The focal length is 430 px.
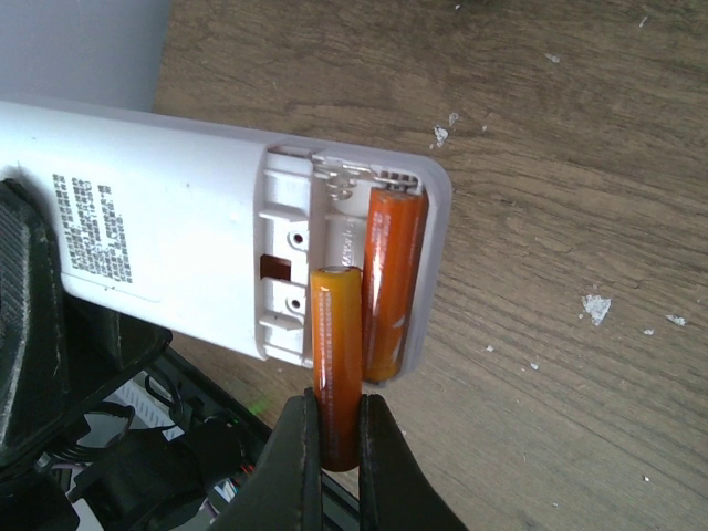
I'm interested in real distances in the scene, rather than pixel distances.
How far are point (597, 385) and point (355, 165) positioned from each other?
27.9 centimetres

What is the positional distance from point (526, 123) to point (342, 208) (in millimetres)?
252

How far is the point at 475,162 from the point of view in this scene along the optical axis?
0.312m

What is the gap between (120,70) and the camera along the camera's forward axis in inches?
20.10

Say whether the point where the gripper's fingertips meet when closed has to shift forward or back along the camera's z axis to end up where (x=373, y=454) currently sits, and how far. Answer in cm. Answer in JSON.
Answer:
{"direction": "back", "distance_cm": 2.9}

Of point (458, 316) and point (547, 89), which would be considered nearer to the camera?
point (547, 89)

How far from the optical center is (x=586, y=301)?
28.4cm

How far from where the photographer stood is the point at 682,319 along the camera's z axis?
25.8 centimetres

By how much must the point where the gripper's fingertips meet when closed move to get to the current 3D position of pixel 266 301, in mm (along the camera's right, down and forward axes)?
(-21, -26, 4)

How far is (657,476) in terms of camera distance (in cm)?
27.3

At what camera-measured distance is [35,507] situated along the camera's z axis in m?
0.228

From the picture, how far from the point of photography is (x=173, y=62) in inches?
18.43

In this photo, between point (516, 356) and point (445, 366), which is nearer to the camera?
point (516, 356)

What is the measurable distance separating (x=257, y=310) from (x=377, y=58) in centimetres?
30.4

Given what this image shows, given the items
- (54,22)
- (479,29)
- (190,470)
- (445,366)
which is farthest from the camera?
(54,22)

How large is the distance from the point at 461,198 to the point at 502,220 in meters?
0.034

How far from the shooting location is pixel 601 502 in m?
0.292

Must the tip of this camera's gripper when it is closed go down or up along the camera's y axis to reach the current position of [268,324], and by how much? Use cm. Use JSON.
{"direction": "up", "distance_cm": 2.1}

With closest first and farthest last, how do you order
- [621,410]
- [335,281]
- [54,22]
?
[335,281] → [621,410] → [54,22]

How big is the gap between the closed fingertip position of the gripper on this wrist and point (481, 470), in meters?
0.289

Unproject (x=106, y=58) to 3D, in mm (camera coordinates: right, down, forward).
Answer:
(-284, -240, 494)

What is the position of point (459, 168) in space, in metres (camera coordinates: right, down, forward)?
(0.080, -0.072, 0.319)

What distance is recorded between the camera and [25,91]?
44.7cm

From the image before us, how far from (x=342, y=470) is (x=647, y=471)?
28.4 cm

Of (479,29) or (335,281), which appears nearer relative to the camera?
(335,281)

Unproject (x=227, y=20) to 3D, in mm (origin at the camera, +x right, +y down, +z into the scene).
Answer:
(-123, -241, 421)

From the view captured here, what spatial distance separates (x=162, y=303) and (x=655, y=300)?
0.929 feet
